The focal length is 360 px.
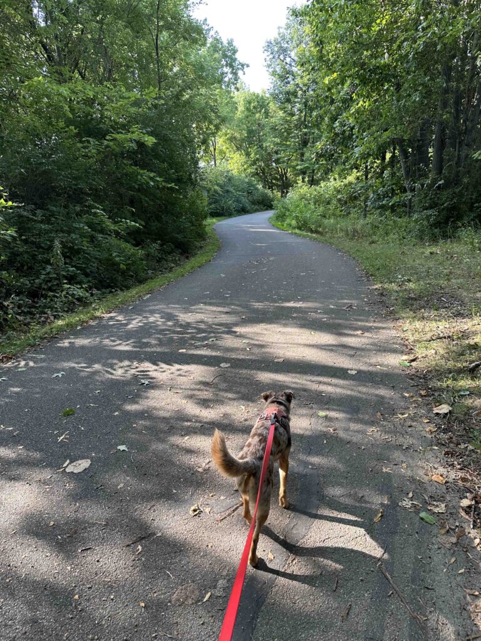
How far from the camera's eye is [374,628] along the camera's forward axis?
71.4 inches

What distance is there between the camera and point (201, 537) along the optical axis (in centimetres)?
237

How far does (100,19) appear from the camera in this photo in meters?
13.3

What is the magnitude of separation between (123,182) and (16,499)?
448 inches

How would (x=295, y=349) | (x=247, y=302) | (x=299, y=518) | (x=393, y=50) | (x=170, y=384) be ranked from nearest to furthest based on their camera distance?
(x=299, y=518)
(x=170, y=384)
(x=295, y=349)
(x=247, y=302)
(x=393, y=50)

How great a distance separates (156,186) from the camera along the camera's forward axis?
13.7 m

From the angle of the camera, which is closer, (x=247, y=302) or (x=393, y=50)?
(x=247, y=302)

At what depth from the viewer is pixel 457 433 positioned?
3188 millimetres

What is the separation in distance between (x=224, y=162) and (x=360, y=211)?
39.8m

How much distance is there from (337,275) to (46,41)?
12876 millimetres

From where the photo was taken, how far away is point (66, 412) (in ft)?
12.8

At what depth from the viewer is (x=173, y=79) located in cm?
1694

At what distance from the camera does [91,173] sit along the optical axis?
10.5m

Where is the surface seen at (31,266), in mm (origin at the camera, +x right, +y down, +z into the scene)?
(-4793, -1243, 8211)

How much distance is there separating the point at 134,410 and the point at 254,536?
213cm

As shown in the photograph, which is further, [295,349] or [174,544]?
[295,349]

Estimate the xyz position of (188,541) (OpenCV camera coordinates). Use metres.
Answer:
(-0.34, 1.45, 2.34)

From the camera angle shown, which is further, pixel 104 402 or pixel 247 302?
pixel 247 302

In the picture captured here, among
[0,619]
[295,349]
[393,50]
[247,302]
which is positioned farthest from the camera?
[393,50]

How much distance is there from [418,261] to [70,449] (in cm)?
991

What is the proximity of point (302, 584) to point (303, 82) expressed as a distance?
3628 centimetres

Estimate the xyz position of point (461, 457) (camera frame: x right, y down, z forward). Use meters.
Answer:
(1.81, 1.12, 2.92)

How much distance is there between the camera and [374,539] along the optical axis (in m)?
2.29
